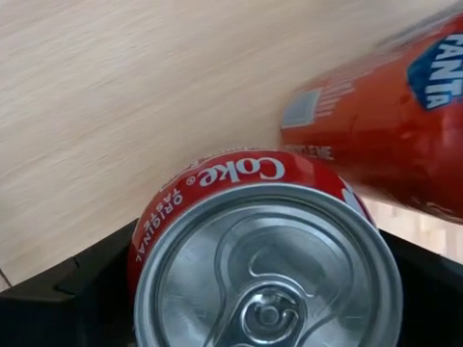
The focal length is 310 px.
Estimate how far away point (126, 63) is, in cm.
16.9
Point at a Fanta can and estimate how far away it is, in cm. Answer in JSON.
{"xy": [423, 115], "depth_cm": 7.7}
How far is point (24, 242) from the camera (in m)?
0.171
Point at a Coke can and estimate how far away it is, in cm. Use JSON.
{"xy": [265, 260], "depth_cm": 6.9}
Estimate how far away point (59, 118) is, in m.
0.167
